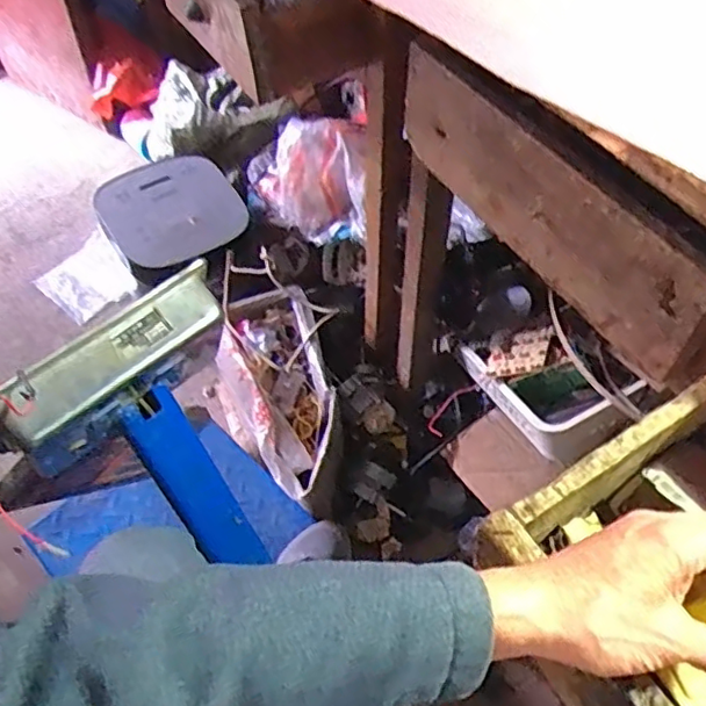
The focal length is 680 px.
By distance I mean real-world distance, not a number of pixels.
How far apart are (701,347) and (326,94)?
3.860ft

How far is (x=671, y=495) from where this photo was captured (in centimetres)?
45.2

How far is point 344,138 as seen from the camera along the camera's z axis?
136.8 cm

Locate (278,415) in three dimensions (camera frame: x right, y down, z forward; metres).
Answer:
(-0.124, 0.103, 1.123)

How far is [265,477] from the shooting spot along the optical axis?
3.674ft

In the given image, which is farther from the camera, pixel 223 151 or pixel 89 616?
pixel 223 151

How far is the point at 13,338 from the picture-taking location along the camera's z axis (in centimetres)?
132.3

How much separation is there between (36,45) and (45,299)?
19.07 inches

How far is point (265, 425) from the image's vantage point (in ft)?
3.552

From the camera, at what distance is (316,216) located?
144.8 cm

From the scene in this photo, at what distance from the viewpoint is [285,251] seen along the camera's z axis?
1.373 m

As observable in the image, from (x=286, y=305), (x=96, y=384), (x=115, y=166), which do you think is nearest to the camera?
(x=96, y=384)

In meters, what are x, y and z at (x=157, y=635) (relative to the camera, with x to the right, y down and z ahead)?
(-0.086, 0.124, 0.298)

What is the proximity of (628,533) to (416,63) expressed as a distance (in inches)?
21.60

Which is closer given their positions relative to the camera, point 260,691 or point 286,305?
point 260,691

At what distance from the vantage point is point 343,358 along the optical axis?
1.368 metres

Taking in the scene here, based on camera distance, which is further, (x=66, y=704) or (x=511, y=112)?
(x=511, y=112)

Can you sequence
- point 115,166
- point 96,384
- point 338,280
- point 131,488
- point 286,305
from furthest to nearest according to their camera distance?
point 115,166 > point 338,280 > point 286,305 > point 131,488 > point 96,384

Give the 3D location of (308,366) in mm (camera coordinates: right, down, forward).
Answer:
(-76, 23, 1151)

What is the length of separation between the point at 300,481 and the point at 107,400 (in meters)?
0.591

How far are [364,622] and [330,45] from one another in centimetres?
69.2

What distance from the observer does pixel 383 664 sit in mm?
316

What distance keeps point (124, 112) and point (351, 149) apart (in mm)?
647
